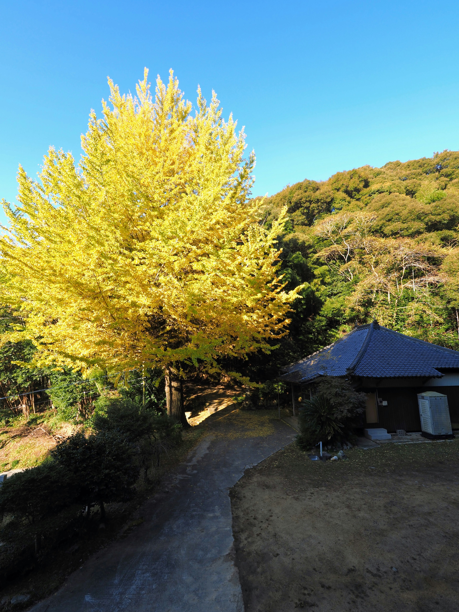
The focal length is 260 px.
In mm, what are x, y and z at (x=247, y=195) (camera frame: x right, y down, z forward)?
(642, -3981, 9461)

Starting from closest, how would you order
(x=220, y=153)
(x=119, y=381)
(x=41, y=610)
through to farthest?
1. (x=41, y=610)
2. (x=220, y=153)
3. (x=119, y=381)

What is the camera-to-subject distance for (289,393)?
54.3 feet

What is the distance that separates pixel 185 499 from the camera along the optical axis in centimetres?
611

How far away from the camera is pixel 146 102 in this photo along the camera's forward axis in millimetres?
9906

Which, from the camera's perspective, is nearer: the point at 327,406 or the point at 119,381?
the point at 327,406

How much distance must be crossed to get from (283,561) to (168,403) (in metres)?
8.29

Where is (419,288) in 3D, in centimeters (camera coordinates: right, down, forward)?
(1499, -136, 2075)

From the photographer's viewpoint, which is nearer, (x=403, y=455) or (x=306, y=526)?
(x=306, y=526)

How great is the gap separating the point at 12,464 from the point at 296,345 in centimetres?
1768

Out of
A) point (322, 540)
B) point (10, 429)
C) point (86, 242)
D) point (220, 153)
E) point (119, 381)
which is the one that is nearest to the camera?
point (322, 540)

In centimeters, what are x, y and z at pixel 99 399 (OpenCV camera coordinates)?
(-705, 507, 1423)

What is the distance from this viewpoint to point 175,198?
8922mm

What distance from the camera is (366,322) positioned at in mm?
22469

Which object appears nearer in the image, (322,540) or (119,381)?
(322,540)

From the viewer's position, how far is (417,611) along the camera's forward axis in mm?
3088

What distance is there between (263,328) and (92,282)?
5.34 meters

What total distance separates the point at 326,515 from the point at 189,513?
277cm

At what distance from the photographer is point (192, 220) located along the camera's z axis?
5.93m

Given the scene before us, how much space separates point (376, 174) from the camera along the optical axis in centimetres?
4100

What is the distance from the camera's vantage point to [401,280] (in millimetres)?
22000

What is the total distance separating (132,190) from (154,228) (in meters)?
1.40

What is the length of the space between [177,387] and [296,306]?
10548 mm
